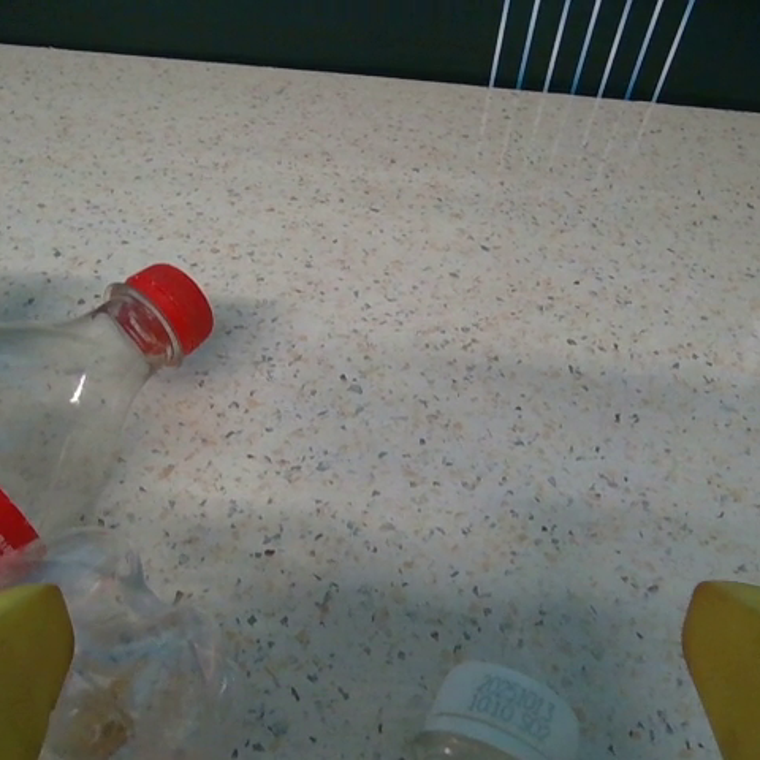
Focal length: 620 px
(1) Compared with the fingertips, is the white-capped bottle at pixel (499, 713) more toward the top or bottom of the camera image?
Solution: bottom
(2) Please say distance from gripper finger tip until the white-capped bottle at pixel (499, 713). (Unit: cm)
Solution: 6
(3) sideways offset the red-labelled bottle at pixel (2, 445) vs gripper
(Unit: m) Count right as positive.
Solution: -0.09
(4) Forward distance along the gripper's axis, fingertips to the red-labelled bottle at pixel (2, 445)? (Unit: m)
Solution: 0.05
